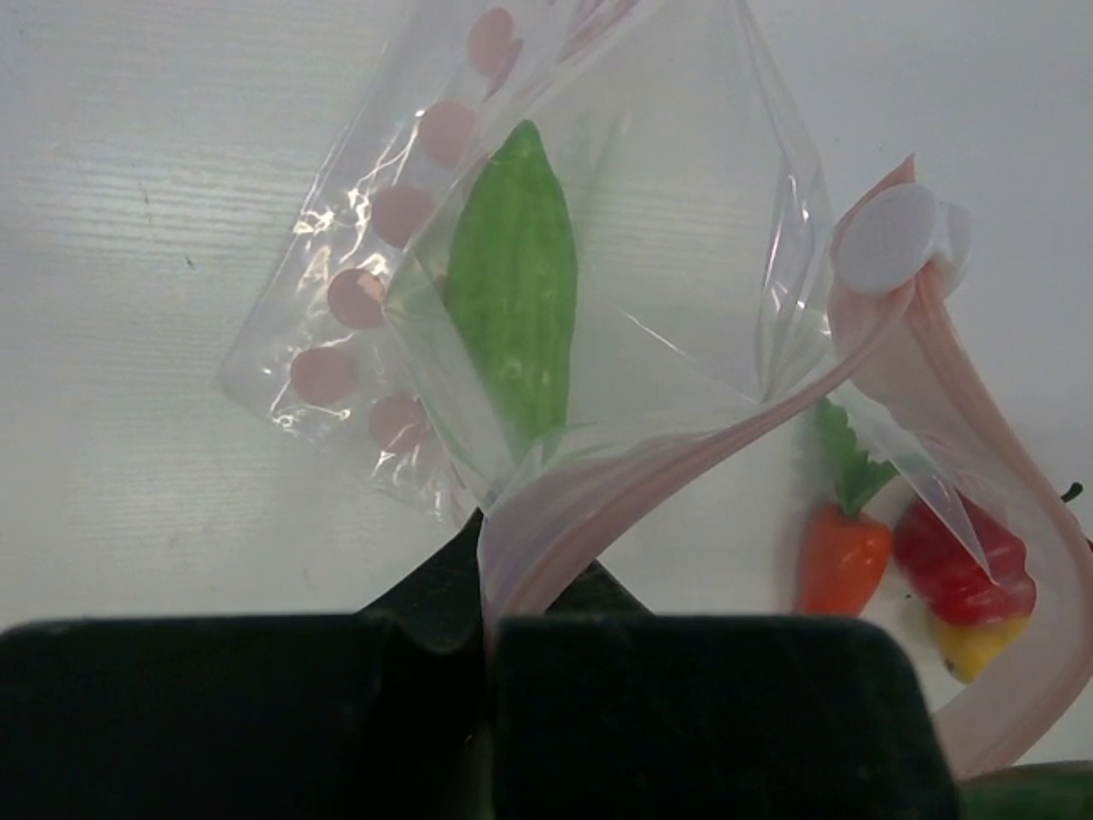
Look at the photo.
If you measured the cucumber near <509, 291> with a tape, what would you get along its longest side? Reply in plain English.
Somewhere around 14.6 centimetres.
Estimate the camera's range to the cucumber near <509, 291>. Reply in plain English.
Maybe 31.1 centimetres.
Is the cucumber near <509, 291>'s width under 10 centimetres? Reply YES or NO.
YES
